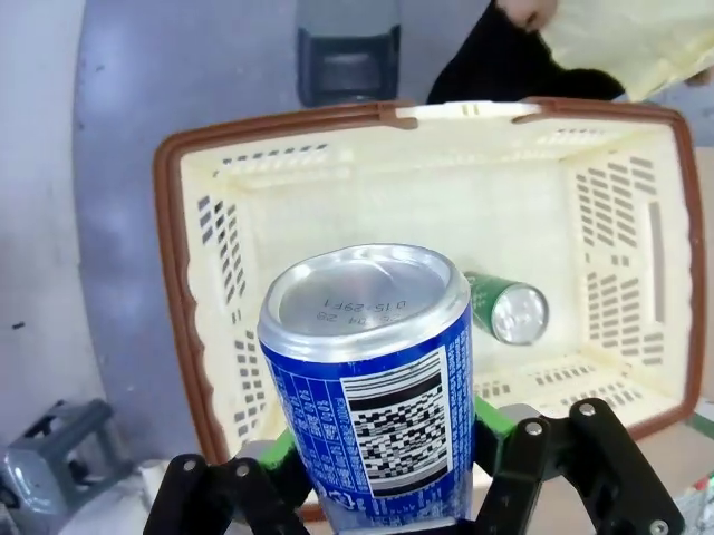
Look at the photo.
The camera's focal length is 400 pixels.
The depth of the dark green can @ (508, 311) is 11.8 in.
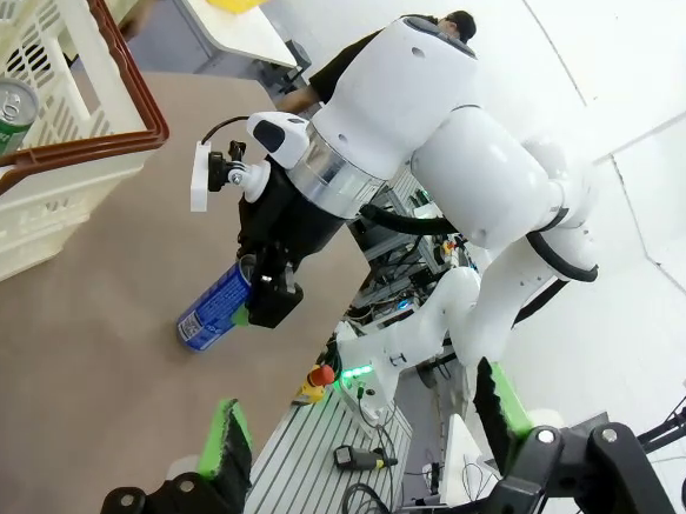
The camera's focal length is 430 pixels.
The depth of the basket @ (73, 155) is 8.4 in.
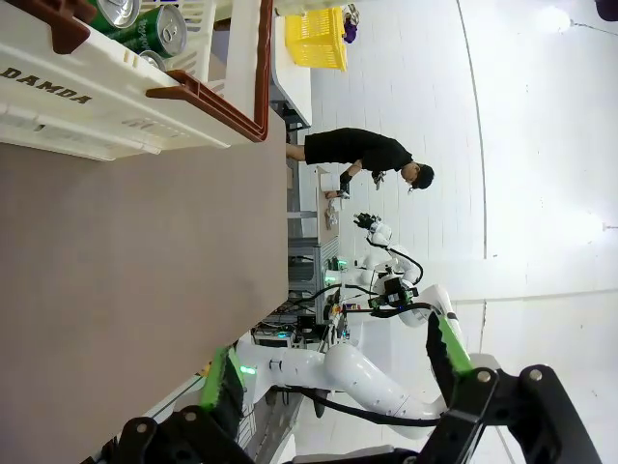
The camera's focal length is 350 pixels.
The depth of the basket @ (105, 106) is 7.6 in.
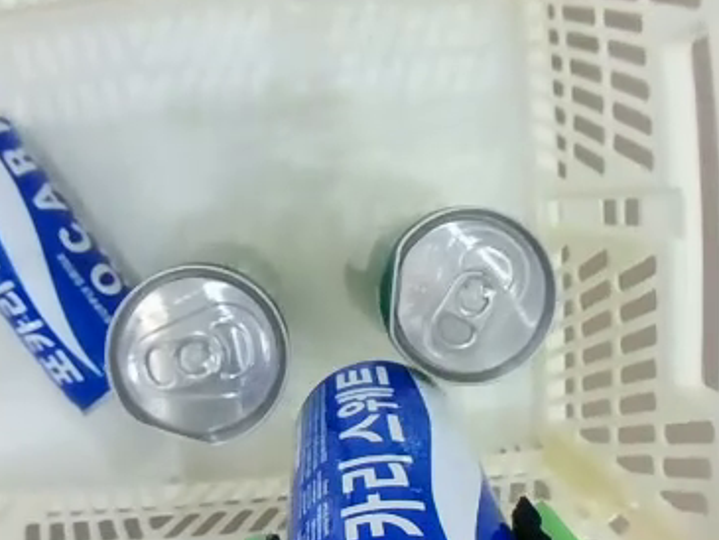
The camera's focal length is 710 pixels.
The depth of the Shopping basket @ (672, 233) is 8.3 in.
